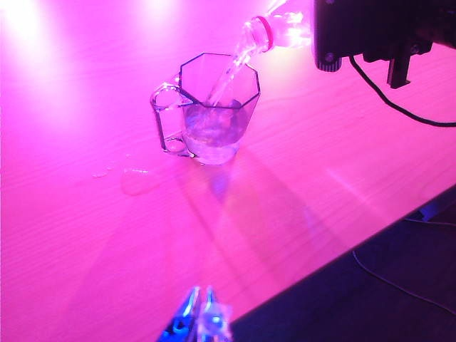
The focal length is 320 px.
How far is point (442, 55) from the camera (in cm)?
59.0
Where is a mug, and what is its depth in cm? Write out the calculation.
Location: (201, 130)
Opposite edges: (181, 155), (221, 54)
Span in the image = sqrt((221 - 181)^2 + (155 - 54)^2) = 109 px
Physical span ≈ 11.7 cm
Distance = focal length * physical span / span in the image = 320 * 11.7 / 109 = 34.3 cm
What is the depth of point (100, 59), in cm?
45.3
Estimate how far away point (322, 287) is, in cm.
112.7
